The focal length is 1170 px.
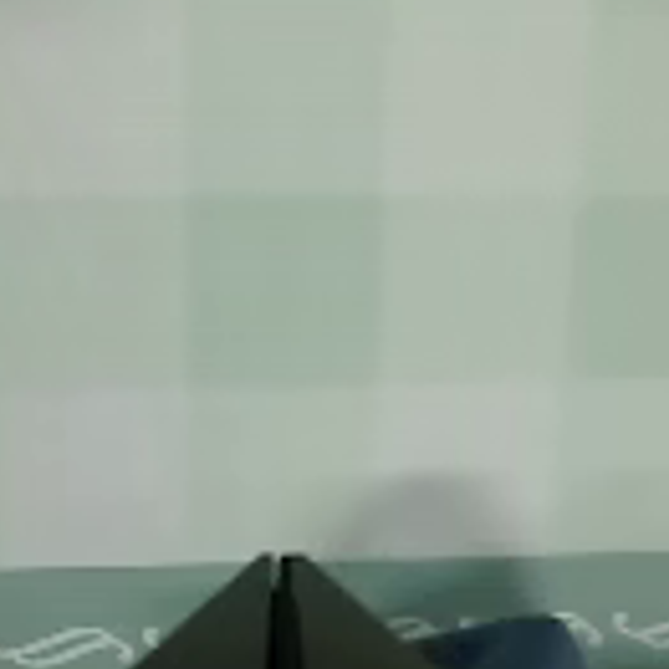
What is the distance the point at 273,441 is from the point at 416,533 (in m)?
0.041

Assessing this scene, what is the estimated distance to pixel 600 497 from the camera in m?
0.275

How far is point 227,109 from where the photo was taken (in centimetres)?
23.9

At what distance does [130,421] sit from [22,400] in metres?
0.023

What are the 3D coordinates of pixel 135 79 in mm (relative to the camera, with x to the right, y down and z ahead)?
(-40, -51, 235)

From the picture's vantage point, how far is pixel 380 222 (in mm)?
251

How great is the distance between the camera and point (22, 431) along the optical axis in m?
0.250

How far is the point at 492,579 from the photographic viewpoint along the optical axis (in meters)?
0.276

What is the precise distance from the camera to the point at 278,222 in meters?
0.247

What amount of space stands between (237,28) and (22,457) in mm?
102

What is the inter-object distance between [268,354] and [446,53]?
7.3 cm

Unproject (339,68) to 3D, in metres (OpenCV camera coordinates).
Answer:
(0.001, -0.054, 0.241)

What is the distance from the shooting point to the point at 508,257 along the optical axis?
0.257 meters

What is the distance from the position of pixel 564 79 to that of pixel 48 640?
0.552 feet

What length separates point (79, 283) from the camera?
0.244 m

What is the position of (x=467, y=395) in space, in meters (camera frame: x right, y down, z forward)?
(0.030, 0.014, 0.263)

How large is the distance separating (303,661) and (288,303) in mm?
108

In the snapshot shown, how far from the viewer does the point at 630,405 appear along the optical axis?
10.63 inches
